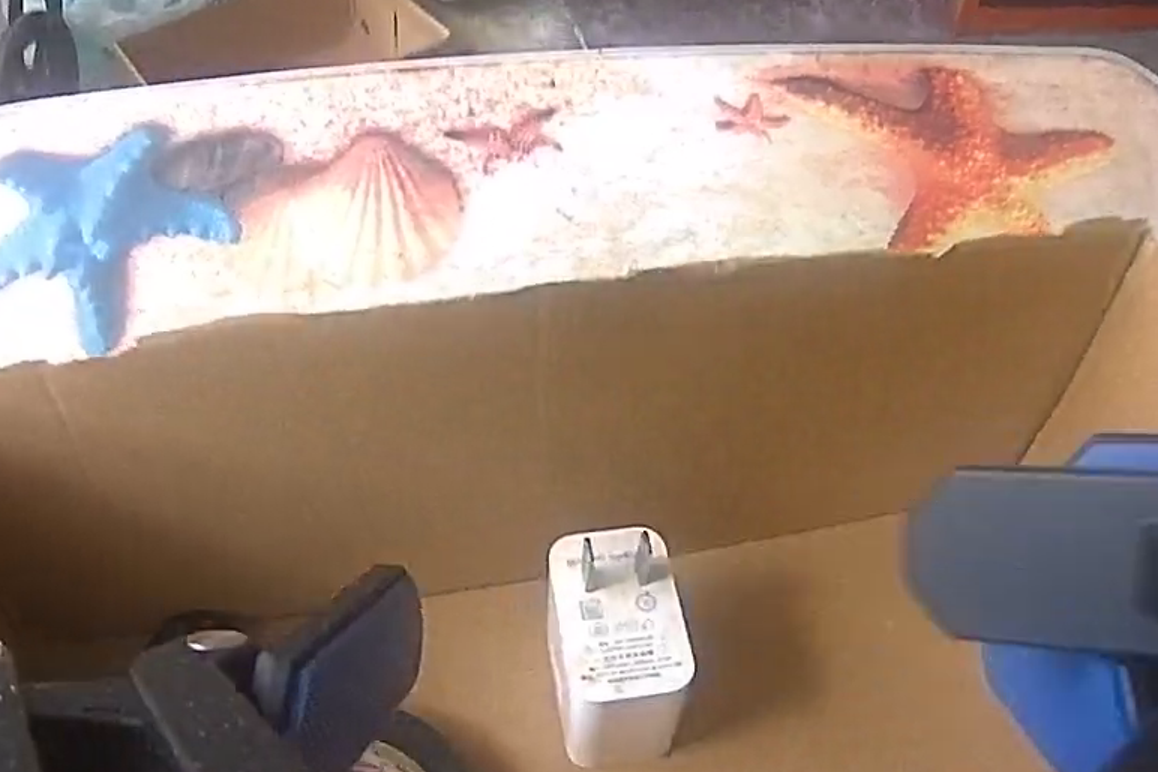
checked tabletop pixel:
No checked tabletop visible
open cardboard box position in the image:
(452, 383)
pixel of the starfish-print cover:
(573, 156)
